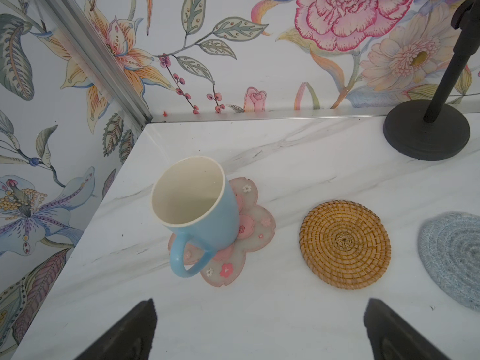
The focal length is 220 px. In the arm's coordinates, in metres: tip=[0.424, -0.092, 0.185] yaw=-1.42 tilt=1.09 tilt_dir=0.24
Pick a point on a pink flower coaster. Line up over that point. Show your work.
Pink flower coaster: pixel (256, 232)
Where the gripper would land: (285, 338)
Error right in the image ≈ -0.033 m
Error up in the image ≈ 0.117 m
Image right, in the arm's axes = (cos(yaw), sin(yaw)) = (cos(-1.42), sin(-1.42)) = (0.150, -0.989)
Image up, in the arm's axes = (-sin(yaw), cos(yaw)) = (0.989, 0.150)
Move = error right × image right + error up × image up = -0.033 × (0.150, -0.989) + 0.117 × (0.989, 0.150) = (0.111, 0.050) m
Goal = tip + move = (0.424, -0.092) + (0.111, 0.050) = (0.535, -0.042) m
Length of the move = √(0.111² + 0.050²) = 0.122 m
Lined up already (within 0.02 m)? 0.122 ≥ 0.02, so no
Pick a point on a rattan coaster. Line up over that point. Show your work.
Rattan coaster: pixel (343, 236)
Where the gripper would land: (285, 338)
Error right in the image ≈ 0.081 m
Error up in the image ≈ 0.100 m
Image right, in the arm's axes = (cos(yaw), sin(yaw)) = (cos(-1.42), sin(-1.42)) = (0.150, -0.989)
Image up, in the arm's axes = (-sin(yaw), cos(yaw)) = (0.989, 0.150)
Move = error right × image right + error up × image up = 0.081 × (0.150, -0.989) + 0.100 × (0.989, 0.150) = (0.111, -0.065) m
Goal = tip + move = (0.424, -0.092) + (0.111, -0.065) = (0.535, -0.157) m
Length of the move = √(0.111² + (-0.065)²) = 0.129 m
Lined up already (within 0.02 m)? 0.129 ≥ 0.02, so no
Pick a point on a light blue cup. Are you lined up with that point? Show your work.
Light blue cup: pixel (180, 195)
Where the gripper would land: (285, 338)
Error right in the image ≈ -0.115 m
Error up in the image ≈ 0.137 m
Image right, in the arm's axes = (cos(yaw), sin(yaw)) = (cos(-1.42), sin(-1.42)) = (0.150, -0.989)
Image up, in the arm's axes = (-sin(yaw), cos(yaw)) = (0.989, 0.150)
Move = error right × image right + error up × image up = -0.115 × (0.150, -0.989) + 0.137 × (0.989, 0.150) = (0.118, 0.134) m
Goal = tip + move = (0.424, -0.092) + (0.118, 0.134) = (0.542, 0.042) m
Length of the move = √(0.118² + 0.134²) = 0.179 m
Lined up (within 0.02 m)? 0.179 ≥ 0.02, so no
